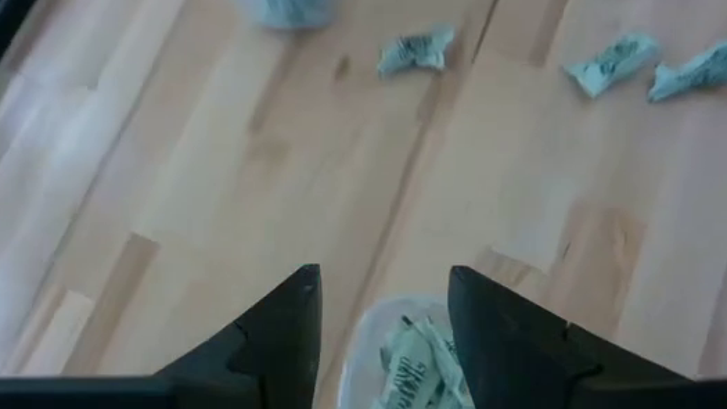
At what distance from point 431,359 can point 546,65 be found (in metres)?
0.201

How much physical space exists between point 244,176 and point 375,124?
9.6 cm

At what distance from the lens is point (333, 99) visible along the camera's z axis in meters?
0.311

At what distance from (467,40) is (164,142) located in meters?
0.226

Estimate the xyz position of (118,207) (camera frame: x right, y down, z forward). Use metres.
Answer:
(-0.174, 0.002, 0.310)

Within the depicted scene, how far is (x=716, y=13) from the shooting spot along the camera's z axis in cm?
29.4

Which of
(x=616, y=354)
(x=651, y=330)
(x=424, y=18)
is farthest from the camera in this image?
(x=424, y=18)

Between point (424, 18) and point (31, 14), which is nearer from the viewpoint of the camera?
point (424, 18)

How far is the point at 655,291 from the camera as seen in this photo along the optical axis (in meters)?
0.259

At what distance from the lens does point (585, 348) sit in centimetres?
6.7

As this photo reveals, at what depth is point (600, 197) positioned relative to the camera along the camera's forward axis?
0.275 metres

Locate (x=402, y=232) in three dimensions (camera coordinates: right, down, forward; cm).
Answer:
(2.4, 1.7, 28.4)

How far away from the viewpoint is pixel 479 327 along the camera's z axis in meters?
0.087

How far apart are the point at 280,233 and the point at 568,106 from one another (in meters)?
0.202

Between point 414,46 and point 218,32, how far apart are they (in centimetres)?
15.0

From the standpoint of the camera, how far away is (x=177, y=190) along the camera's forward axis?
0.308 metres

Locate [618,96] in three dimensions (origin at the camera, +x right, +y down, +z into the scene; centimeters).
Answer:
(16.1, -6.8, 28.8)

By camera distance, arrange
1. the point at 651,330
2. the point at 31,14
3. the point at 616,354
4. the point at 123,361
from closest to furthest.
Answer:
1. the point at 616,354
2. the point at 651,330
3. the point at 123,361
4. the point at 31,14

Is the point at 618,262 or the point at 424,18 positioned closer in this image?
the point at 618,262

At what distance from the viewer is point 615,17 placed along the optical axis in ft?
0.988

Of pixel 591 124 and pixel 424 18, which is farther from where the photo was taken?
pixel 424 18

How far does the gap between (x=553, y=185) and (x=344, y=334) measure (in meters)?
0.158

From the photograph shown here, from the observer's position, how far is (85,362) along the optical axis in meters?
0.287
